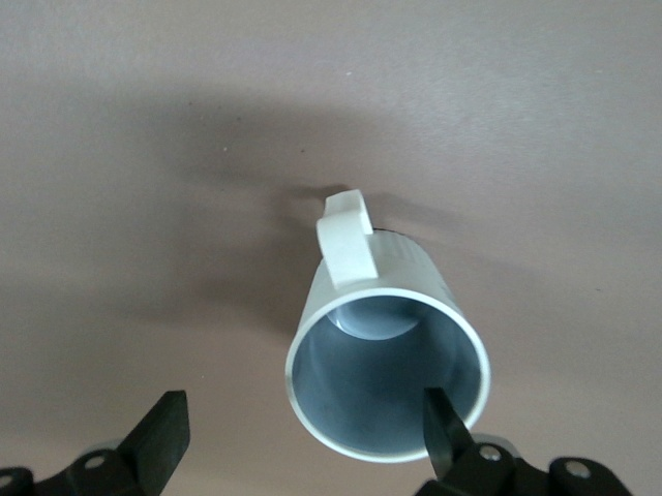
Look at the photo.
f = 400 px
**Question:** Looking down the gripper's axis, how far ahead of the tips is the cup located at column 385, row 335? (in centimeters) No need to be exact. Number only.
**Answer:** 9

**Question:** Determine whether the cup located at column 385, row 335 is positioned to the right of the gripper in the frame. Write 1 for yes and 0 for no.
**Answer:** 1

